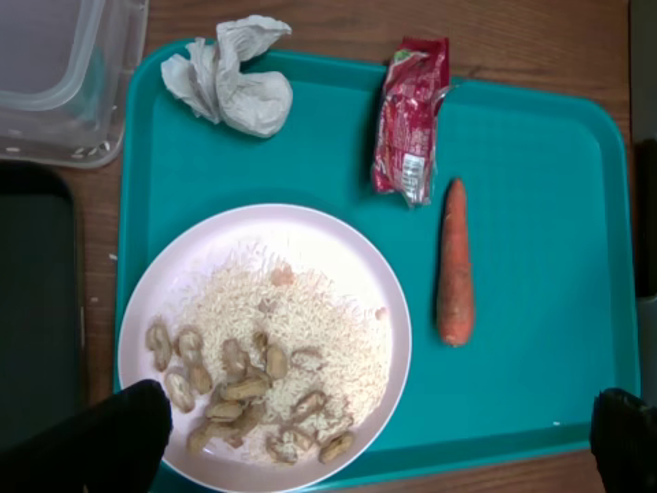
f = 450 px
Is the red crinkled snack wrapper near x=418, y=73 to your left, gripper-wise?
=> No.
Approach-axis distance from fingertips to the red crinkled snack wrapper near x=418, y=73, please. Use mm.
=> About 290 mm.
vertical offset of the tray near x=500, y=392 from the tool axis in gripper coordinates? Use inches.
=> 7.6 in down.
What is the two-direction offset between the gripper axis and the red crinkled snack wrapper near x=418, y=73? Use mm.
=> 28 mm to the right; 43 mm up.
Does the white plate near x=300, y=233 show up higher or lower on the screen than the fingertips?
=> Higher.
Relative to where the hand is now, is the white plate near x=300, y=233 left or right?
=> Left.
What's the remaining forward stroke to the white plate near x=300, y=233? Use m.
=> About 0.211 m.
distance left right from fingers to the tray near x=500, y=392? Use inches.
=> 3.8 in to the right.
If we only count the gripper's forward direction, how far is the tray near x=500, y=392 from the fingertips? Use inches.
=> About 8.0 in.
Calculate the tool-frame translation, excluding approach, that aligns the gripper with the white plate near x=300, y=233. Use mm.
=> 56 mm to the left; 55 mm down.
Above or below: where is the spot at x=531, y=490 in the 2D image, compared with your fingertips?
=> Below.
